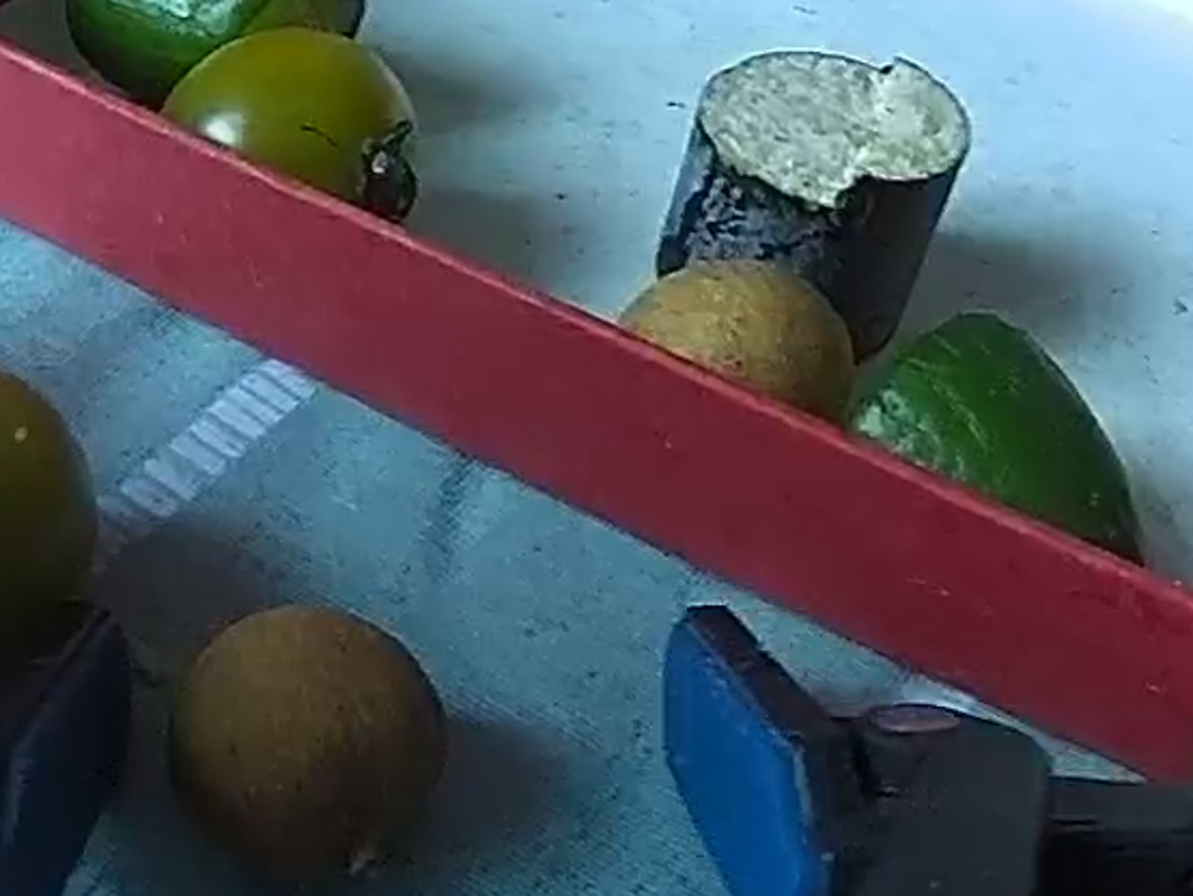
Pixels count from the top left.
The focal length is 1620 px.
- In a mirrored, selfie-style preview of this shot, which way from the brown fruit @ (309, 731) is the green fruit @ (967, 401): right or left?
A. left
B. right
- A
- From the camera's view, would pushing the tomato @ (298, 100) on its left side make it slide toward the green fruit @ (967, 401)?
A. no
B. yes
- B
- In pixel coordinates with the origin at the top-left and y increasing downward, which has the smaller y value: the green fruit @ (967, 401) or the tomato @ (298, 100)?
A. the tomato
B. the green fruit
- A
